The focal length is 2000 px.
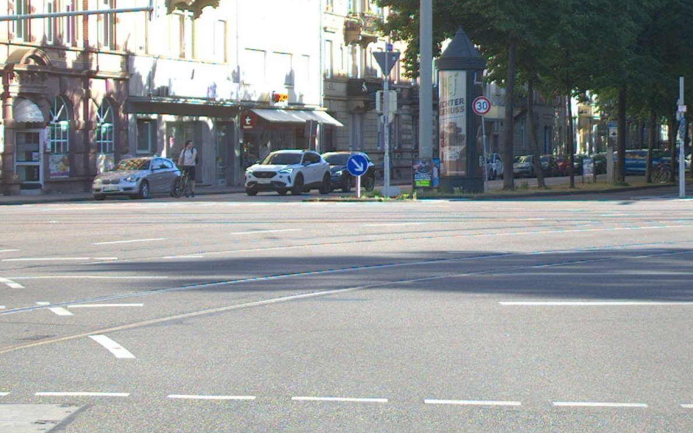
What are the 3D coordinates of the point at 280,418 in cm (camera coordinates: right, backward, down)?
(-34, -1012, 101)

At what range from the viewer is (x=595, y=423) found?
10376mm

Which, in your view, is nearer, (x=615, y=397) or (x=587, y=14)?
(x=615, y=397)

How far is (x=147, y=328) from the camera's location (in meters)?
14.8

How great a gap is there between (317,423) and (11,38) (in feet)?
192

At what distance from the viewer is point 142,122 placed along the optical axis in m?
76.7

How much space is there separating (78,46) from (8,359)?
59952 millimetres

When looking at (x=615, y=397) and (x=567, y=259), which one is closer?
(x=615, y=397)

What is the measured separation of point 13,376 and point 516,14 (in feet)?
185

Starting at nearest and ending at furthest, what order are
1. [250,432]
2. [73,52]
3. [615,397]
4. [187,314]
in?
[250,432], [615,397], [187,314], [73,52]

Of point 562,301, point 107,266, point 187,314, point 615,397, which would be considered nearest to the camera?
point 615,397

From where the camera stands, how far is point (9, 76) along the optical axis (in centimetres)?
6717

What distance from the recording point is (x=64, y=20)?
234 ft

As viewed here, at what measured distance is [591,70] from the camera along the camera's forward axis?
260 feet

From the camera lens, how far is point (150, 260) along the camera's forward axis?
2278 centimetres

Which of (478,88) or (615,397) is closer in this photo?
(615,397)

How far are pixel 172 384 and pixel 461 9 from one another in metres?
58.9

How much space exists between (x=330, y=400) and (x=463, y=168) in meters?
54.3

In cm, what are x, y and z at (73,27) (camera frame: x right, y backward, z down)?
(-980, -7194, -675)

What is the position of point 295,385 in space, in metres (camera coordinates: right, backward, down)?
(-0.30, -11.70, 0.98)

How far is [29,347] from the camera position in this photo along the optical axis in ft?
44.4

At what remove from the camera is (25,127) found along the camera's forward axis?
68.1 m

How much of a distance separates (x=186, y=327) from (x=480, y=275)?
5646 millimetres
